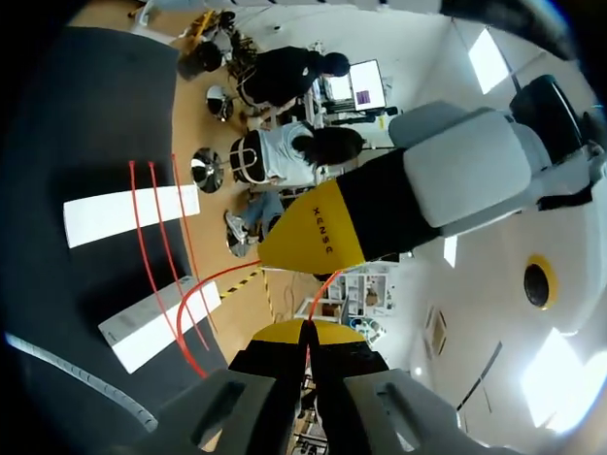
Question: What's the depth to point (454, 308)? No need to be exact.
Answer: ~2.5 m.

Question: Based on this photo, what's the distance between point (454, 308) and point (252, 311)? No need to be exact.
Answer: ~3.1 m.

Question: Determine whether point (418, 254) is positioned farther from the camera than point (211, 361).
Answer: Yes.

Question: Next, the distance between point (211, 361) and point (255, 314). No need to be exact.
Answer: ~1.7 m.

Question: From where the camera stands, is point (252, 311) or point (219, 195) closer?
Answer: Point (219, 195).

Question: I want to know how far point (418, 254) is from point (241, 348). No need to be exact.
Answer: ~4.9 m.

